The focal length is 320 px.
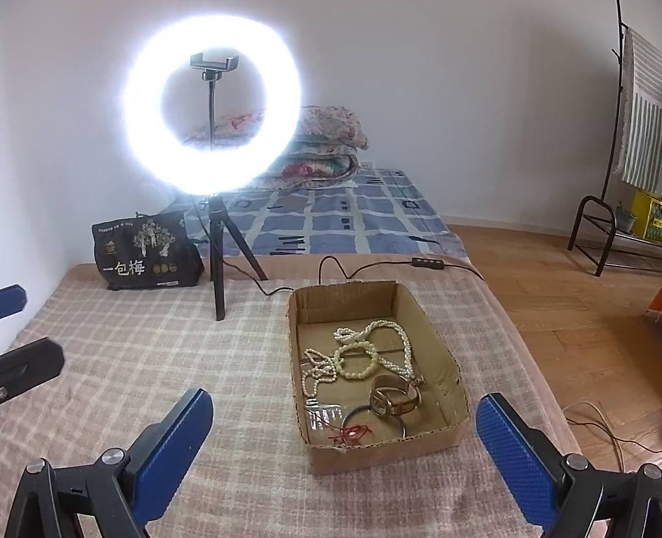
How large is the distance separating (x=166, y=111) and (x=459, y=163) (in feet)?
4.896

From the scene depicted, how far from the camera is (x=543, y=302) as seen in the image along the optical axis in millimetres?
1108

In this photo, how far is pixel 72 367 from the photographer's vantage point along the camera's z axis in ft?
1.247

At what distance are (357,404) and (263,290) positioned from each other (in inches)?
11.73

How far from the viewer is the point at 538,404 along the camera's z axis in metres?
0.318

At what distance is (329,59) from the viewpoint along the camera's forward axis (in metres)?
1.387

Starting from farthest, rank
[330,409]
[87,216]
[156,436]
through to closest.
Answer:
1. [87,216]
2. [330,409]
3. [156,436]

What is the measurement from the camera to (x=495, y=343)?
0.427m

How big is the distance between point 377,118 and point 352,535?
169.5 centimetres

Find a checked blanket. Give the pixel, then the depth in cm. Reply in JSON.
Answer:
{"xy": [142, 352], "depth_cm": 42.4}

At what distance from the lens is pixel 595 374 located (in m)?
0.736

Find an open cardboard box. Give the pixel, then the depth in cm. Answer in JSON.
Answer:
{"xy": [381, 448], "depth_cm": 24.9}

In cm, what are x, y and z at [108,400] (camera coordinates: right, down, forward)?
(-31.3, 17.3, 33.7)

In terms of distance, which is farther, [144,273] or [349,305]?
[144,273]

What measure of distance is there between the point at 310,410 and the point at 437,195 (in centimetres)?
163.5

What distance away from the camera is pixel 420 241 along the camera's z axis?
806mm

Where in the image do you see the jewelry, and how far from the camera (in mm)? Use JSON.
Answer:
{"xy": [365, 357], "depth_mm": 420}

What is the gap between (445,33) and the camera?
1.261m

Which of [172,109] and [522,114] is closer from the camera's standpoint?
[172,109]

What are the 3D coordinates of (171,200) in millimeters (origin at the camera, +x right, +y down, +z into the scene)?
(-667, -299, 1202)
